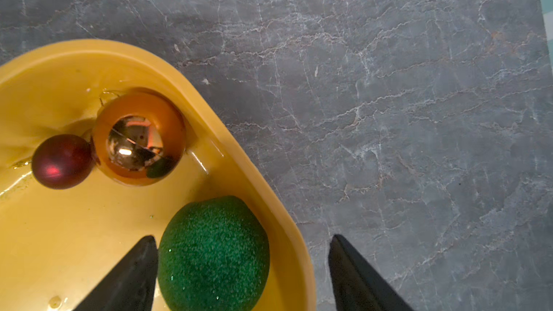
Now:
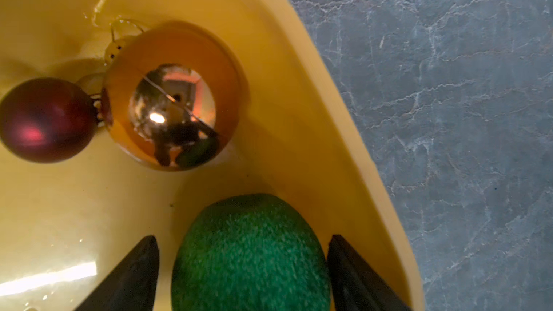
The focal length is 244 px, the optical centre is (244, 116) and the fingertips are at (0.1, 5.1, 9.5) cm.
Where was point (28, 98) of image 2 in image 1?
[49, 148]
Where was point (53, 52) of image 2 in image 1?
[66, 118]
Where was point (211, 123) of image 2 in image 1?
[161, 151]
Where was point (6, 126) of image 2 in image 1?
[36, 167]
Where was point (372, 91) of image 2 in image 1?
[312, 111]
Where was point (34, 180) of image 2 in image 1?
[56, 204]
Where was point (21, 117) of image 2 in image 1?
[45, 160]
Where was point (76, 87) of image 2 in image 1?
[79, 137]
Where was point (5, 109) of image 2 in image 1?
[36, 156]
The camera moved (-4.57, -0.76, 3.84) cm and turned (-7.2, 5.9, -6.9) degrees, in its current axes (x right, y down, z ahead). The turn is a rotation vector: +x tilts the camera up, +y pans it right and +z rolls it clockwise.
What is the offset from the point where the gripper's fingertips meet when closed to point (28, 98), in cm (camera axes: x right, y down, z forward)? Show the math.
Match in image 1: (49, 148)
Lens distortion: small
Without the rotation = (49, 148) rotated by (7.2, -5.9, 6.9) degrees = (4, 91)
Parallax in x = 4 - 28 = -24 px
Pixels from centre = 4 - 244 = -240 px
Depth = (focal length * move right - pixels from centre * move ahead) / parallax = (244 * (-4.57) - (-240) * 3.84) / (-24) = (-1115.08 - (-921.6)) / (-24) = -193.48 / (-24) = 8.1 cm
Right of the camera = (x - centre x) * depth / focal length = (28 - 244) * 8.1 / 244 = -7.2 cm
Down from the camera = (y - centre y) * depth / focal length = (98 - 116) * 8.1 / 244 = -0.6 cm
Offset = (right, down, depth) - fingertips = (-7.2, -0.6, 8.1) - (0.1, 5.1, 9.5) = (-7.3, -5.7, -1.4) cm
Would closing now pinch that exact spot? no
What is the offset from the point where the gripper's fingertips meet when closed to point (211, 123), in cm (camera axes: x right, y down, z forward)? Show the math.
Match in image 1: (161, 151)
Lens distortion: small
Without the rotation = (161, 151) rotated by (7.2, -5.9, 6.9) degrees = (131, 109)
Parallax in x = 131 - 211 = -80 px
Pixels from centre = 131 - 244 = -113 px
Depth = (focal length * move right - pixels from centre * move ahead) / parallax = (244 * (-4.57) - (-113) * 3.84) / (-80) = (-1115.08 - (-433.92)) / (-80) = -681.16 / (-80) = 8.5 cm
Right of the camera = (x - centre x) * depth / focal length = (211 - 244) * 8.5 / 244 = -1.1 cm
Down from the camera = (y - centre y) * depth / focal length = (123 - 116) * 8.5 / 244 = 0.2 cm
Offset = (right, down, depth) - fingertips = (-1.1, 0.2, 8.5) - (0.1, 5.1, 9.5) = (-1.2, -4.9, -1.0) cm
Would closing now pinch that exact spot? no
